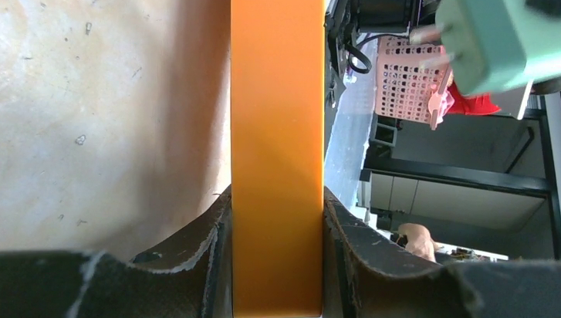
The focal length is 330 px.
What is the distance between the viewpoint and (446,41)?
13.6 cm

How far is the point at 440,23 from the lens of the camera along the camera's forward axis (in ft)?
0.450

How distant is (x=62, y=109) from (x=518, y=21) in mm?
146

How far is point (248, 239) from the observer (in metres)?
0.111

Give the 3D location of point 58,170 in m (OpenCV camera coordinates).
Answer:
(-0.055, 0.003, 0.082)

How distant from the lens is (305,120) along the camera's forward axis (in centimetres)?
10.9

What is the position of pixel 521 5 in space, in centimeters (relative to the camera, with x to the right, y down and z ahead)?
(8.5, -5.4, 11.5)

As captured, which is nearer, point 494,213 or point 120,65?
point 120,65

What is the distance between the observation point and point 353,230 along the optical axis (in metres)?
0.093

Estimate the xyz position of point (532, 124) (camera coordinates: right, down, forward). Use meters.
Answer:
(3.205, -0.438, 4.195)

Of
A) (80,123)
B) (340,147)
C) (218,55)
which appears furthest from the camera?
(340,147)

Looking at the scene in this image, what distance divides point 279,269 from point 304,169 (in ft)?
0.113

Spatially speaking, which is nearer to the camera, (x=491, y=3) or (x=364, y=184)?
(x=491, y=3)

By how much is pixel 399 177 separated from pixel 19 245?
16.413ft

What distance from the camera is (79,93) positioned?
0.084 m

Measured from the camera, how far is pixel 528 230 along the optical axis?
441.9cm

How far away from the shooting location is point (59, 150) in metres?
0.081

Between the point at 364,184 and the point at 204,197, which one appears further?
the point at 364,184

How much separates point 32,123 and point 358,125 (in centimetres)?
60.8

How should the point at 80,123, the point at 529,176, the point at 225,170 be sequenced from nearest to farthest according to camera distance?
1. the point at 80,123
2. the point at 225,170
3. the point at 529,176

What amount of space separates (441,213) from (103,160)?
538.3cm

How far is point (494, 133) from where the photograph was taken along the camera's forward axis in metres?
4.361

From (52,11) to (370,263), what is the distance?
0.291ft
